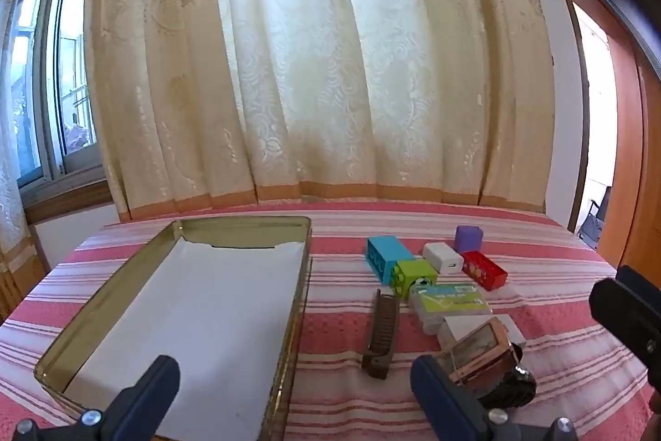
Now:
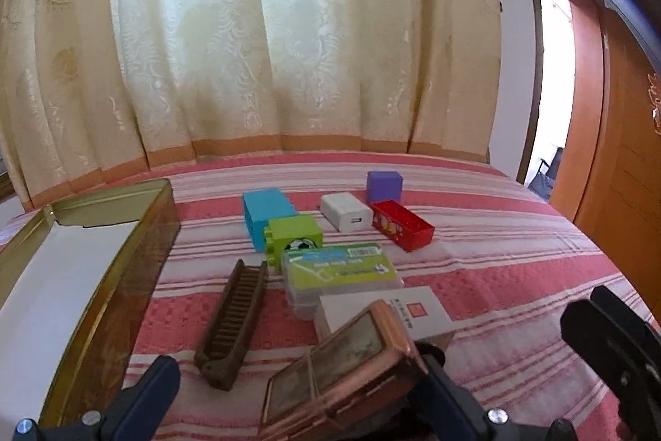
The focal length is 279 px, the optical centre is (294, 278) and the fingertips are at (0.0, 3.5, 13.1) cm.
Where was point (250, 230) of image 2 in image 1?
[375, 267]
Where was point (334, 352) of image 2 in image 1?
[468, 346]
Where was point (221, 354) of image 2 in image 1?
[383, 352]
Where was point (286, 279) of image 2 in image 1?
[413, 306]
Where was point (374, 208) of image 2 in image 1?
[464, 256]
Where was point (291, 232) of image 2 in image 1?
[416, 272]
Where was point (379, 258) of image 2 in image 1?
[476, 294]
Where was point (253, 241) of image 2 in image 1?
[379, 276]
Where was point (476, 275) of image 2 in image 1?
[536, 310]
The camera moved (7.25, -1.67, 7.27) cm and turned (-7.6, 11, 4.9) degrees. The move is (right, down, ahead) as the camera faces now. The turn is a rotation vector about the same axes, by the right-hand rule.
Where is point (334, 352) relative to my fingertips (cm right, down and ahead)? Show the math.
Match in image 1: (468, 346)
Lens distortion: too large to triangulate
Estimated depth ≈ 11.1 cm
Right of the camera = (x - centre x) * depth / focal length = (334 - 294) * 11.1 / 279 = 1.6 cm
Down from the camera = (y - centre y) * depth / focal length = (352 - 278) * 11.1 / 279 = 2.9 cm
From the fingertips = (right, down, depth) - fingertips = (1.6, 2.9, 11.1) - (0.0, 3.5, 13.1) = (1.6, -0.6, -2.0) cm
If I closed now, would that point be between the fingertips? yes
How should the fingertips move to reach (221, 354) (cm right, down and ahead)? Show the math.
Match in image 1: (383, 352)
Lens distortion: too large to triangulate
Estimated depth ≈ 14.8 cm
Right of the camera ≈ -4.0 cm
Down from the camera ≈ 4.2 cm
From the fingertips = (right, down, depth) - fingertips = (-4.0, 4.2, 14.8) - (0.0, 3.5, 13.1) = (-4.0, 0.7, 1.7) cm
If I closed now, would that point be between the fingertips? no
